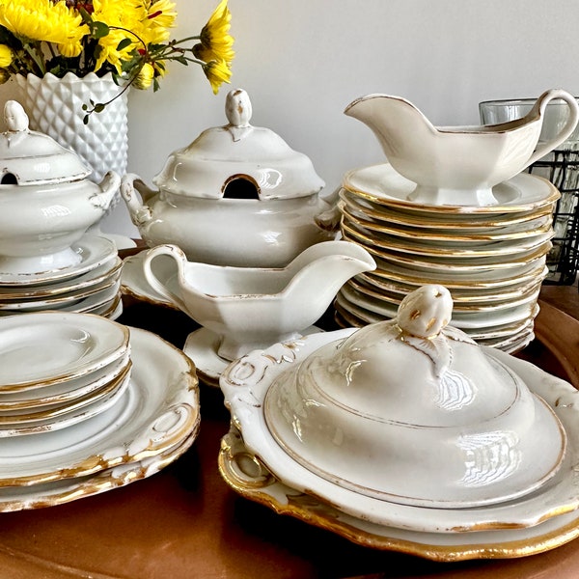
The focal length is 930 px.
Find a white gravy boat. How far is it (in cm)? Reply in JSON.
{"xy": [257, 292], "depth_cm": 81.5}
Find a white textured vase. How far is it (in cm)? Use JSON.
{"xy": [69, 115], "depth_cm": 99.2}
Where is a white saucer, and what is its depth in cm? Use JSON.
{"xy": [401, 190], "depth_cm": 83.5}
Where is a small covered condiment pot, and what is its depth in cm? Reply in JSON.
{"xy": [234, 196], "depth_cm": 88.9}
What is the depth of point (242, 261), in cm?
84.9
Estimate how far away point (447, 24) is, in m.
1.05
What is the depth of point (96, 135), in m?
1.02
